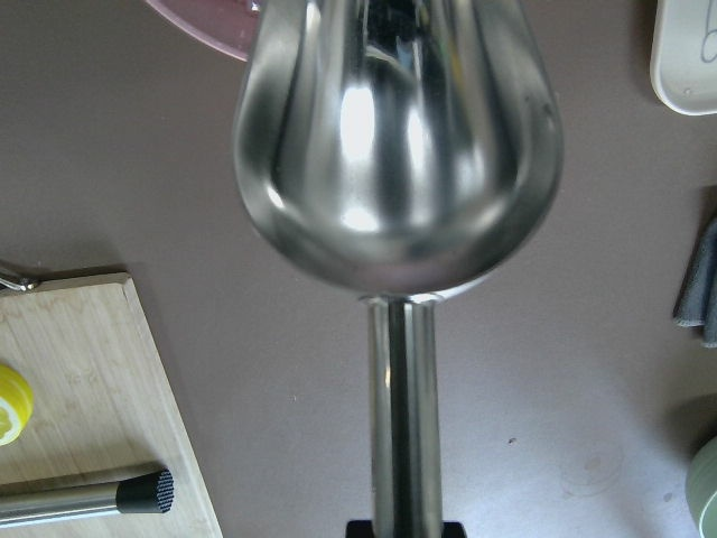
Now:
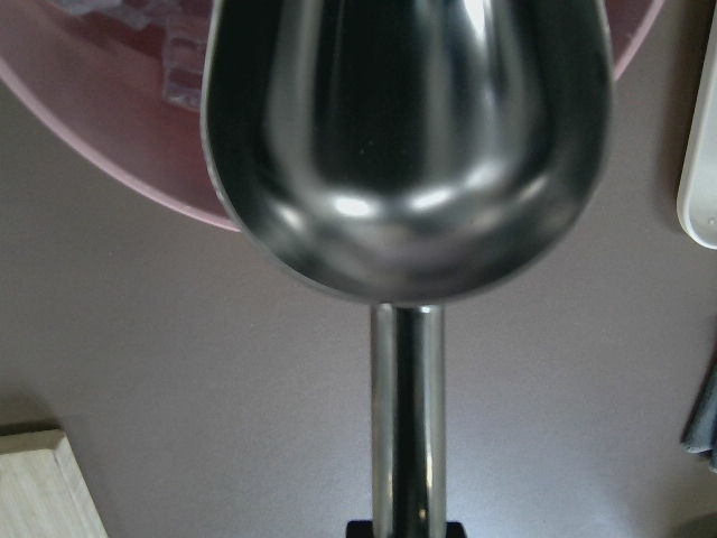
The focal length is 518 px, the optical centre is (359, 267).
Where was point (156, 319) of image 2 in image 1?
[200, 177]
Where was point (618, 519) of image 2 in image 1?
[615, 393]
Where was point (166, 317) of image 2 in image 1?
[208, 175]
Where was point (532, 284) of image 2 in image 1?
hidden
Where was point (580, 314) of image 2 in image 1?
[567, 182]
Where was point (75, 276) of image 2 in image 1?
[137, 136]
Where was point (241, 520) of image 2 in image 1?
[274, 366]
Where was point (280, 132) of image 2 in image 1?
moved
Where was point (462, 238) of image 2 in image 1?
moved
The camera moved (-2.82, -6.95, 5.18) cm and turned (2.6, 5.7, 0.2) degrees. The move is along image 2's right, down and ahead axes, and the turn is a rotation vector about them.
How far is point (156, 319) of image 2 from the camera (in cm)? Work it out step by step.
Same point in image 1: (200, 177)
Lens distortion: small
Without the rotation = (200, 177) rotated by (-2.6, -5.7, -0.2) degrees = (143, 199)
Parallax in y = 199 − 319 = -120 px
Pixels from centre = 199 − 267 = -68 px
Depth = (focal length × move down − pixels from centre × move ahead) ÷ parallax = (518 × (-6.95) − (-68) × 5.18) ÷ (-120) = (-3600.1 − (-352.24)) ÷ (-120) = -3247.86 ÷ (-120) = 27.1 cm
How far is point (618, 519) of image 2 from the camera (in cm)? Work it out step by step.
Same point in image 1: (615, 393)
Lens distortion: small
Without the rotation = (615, 393) rotated by (-2.6, -5.7, -0.2) degrees = (557, 411)
Parallax in y = 411 − 519 = -108 px
Pixels from centre = 411 − 267 = 144 px
Depth = (focal length × move down − pixels from centre × move ahead) ÷ parallax = (518 × (-6.95) − 144 × 5.18) ÷ (-108) = (-3600.1 − 745.92) ÷ (-108) = -4346.02 ÷ (-108) = 40.2 cm
